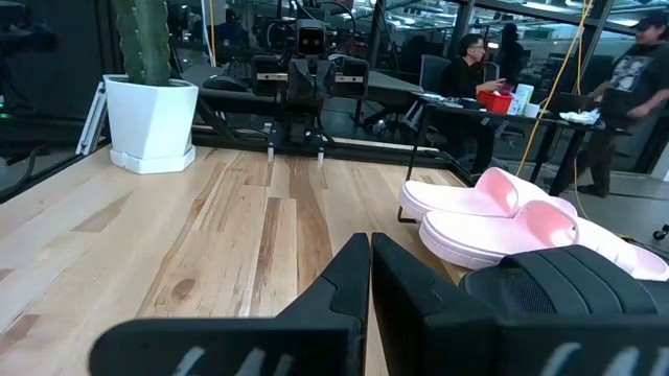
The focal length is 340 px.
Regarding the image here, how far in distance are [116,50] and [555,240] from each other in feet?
2.563

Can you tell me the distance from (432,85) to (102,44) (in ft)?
10.402

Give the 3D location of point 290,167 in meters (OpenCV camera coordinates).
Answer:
(-0.102, -0.041, 0.668)

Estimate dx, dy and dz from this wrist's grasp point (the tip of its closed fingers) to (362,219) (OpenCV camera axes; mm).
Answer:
(20, 29, 401)

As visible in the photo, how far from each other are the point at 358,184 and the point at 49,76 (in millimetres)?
671

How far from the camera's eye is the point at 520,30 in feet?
11.488

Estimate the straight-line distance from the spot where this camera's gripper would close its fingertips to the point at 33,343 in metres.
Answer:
0.296

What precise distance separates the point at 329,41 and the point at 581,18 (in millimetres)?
4091

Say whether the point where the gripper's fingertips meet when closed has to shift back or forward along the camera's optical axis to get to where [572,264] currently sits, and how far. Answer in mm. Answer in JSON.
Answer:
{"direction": "forward", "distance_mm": 179}

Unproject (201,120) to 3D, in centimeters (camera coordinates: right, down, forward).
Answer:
(-31.0, -14.9, 74.5)

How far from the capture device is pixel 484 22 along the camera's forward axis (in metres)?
3.482

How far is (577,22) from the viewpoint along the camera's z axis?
3.489 metres

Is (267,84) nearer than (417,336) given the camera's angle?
No

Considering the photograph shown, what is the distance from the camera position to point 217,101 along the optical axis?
0.963m

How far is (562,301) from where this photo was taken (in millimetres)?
255

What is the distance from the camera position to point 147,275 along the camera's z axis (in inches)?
13.17

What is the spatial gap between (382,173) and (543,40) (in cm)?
379.0

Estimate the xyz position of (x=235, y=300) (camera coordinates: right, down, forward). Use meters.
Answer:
(-0.101, 0.107, 0.322)

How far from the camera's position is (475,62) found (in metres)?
3.248

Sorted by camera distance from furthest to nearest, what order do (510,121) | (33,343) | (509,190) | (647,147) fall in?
1. (647,147)
2. (510,121)
3. (509,190)
4. (33,343)

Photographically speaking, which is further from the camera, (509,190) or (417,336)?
(509,190)

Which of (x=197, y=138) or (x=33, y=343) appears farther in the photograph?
(x=197, y=138)

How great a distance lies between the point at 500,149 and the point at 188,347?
3.967 metres

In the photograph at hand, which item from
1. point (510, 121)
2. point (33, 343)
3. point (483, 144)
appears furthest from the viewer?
point (483, 144)

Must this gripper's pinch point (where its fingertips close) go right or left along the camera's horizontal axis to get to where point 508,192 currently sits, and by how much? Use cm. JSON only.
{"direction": "right", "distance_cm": 20.6}

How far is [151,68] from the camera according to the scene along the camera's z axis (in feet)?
1.709

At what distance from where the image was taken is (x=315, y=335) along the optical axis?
3.5 cm
